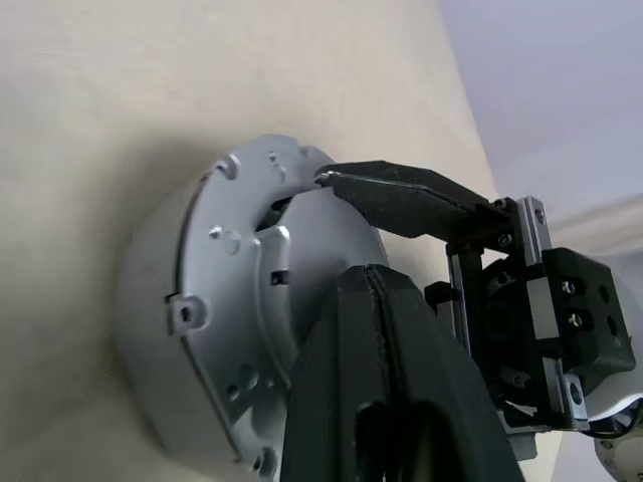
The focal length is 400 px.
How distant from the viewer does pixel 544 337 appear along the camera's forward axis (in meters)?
0.125

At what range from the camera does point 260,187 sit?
10.1 cm

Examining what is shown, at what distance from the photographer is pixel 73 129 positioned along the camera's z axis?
0.354 feet

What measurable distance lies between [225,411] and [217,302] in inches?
0.85

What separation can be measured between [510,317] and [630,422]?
0.088 meters

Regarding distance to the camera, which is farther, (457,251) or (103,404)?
(457,251)

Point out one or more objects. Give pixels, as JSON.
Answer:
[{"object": "motor housing", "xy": [152, 300]}]

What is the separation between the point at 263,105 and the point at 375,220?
0.270ft

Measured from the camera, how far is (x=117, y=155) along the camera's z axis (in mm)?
116

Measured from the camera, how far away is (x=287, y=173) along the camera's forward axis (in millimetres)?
112

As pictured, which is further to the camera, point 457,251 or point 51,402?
point 457,251

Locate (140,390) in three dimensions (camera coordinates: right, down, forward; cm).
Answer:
(-4.4, 3.6, 9.5)

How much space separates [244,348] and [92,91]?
0.294ft

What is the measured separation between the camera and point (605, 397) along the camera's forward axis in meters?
0.133

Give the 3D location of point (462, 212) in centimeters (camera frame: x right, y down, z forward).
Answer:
(4.9, -1.1, 13.8)

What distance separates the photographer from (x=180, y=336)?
0.248 feet

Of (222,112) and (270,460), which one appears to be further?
(222,112)

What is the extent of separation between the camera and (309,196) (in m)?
0.108
